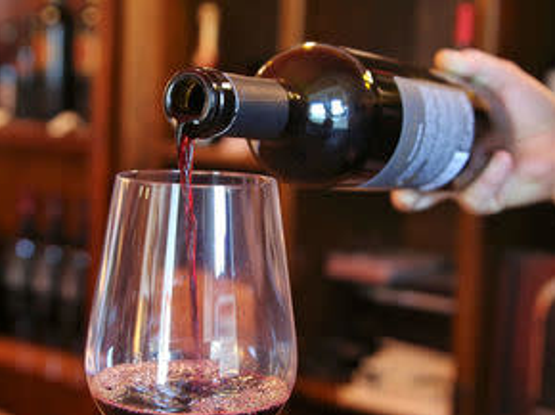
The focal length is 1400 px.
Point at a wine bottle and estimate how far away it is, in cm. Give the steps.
Location: (345, 119)
Edges: (165, 96), (506, 138)
Span in pixels = √((506 − 165)² + (138 − 96)²) = 344 px
Real span ≈ 24.0 cm
Depth = focal length × real span / span in pixels = 1400 × 24.0 / 344 = 97.7 cm
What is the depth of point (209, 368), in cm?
79.1
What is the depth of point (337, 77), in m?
0.97
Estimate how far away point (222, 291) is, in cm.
78.4
